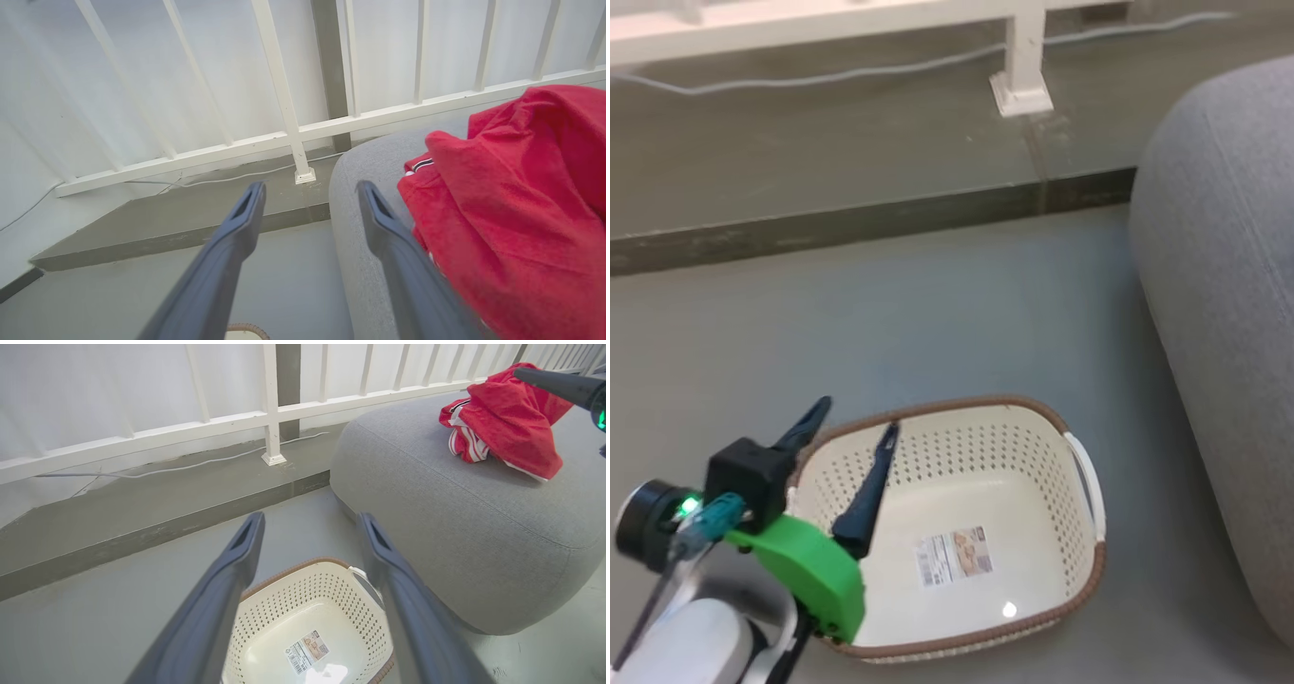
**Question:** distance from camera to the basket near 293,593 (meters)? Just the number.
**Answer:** 0.50

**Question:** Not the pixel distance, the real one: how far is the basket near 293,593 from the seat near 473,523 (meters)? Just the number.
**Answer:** 0.36

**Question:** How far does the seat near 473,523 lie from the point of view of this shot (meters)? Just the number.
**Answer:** 0.37

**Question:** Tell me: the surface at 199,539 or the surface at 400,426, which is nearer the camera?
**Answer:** surface at 400,426

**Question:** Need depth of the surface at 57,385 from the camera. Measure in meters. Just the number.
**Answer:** 0.61

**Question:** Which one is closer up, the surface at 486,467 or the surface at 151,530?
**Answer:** surface at 486,467

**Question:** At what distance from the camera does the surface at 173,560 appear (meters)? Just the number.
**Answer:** 0.62

